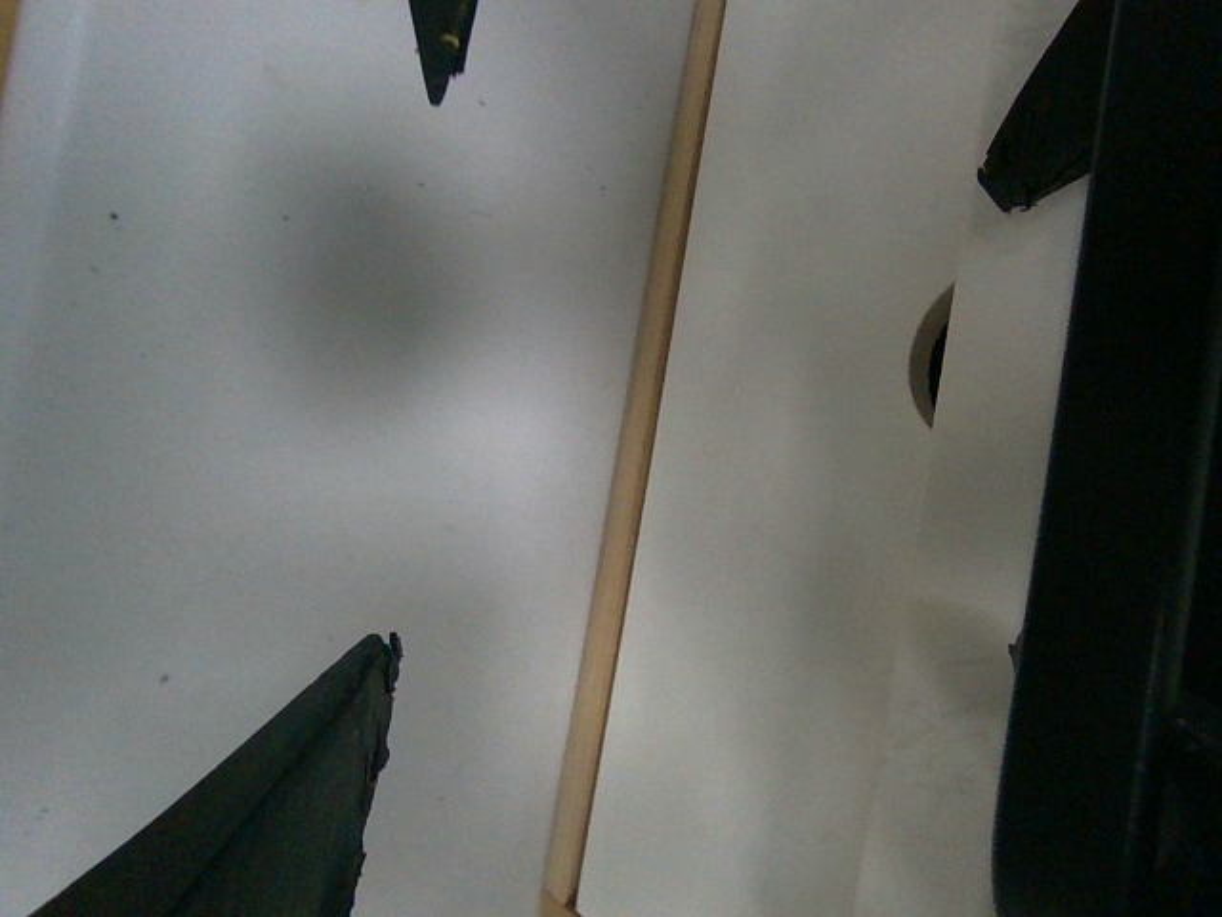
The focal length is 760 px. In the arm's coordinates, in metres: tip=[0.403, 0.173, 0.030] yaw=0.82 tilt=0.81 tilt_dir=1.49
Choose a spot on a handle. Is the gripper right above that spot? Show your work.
Handle: at (1108, 497)
Spot straight below the gripper: (671, 638)
Error right in the picture ≈ 0.004 m
Error up in the picture ≈ 0.023 m
Picture right, in the arm's axes = (cos(yaw), sin(yaw)) = (cos(0.82), sin(0.82)) = (0.682, 0.731)
Picture up, in the arm's axes = (-sin(yaw), cos(yaw)) = (-0.731, 0.682)
Move = error right × picture right + error up × picture up = 0.004 × (0.682, 0.731) + 0.023 × (-0.731, 0.682) = (-0.014, 0.019) m
Goal = tip + move = (0.403, 0.173) + (-0.014, 0.019) = (0.389, 0.192) m
Length of the move = √((-0.014)² + 0.019²) = 0.024 m
Lined up (within 0.02 m)? 0.024 ≥ 0.02, so no
